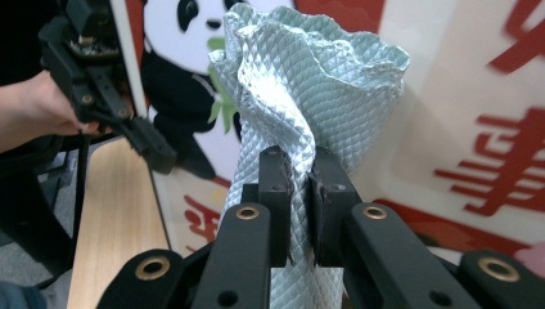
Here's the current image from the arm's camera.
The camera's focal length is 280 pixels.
Q1. Can you estimate how far the cloth at (309, 83) is from the point at (99, 97)?
A: 28.5cm
B: 9.0cm
C: 16.0cm
D: 5.0cm
A1. C

Q2. hey which is further back, the cloth at (309, 83) or the point at (185, 213)
A: the point at (185, 213)
B: the cloth at (309, 83)
A2. A

Q3. Looking at this photo, what's the depth of the point at (70, 39)?
A: 17.8cm
B: 31.7cm
A3. A

Q4. Quick one: the point at (129, 102) or the point at (188, 58), which is farther out from the camera?
A: the point at (129, 102)
B: the point at (188, 58)
A4. A

Q5. The point at (309, 187) or the point at (99, 97), farther from camera?
A: the point at (99, 97)
B: the point at (309, 187)
A5. A

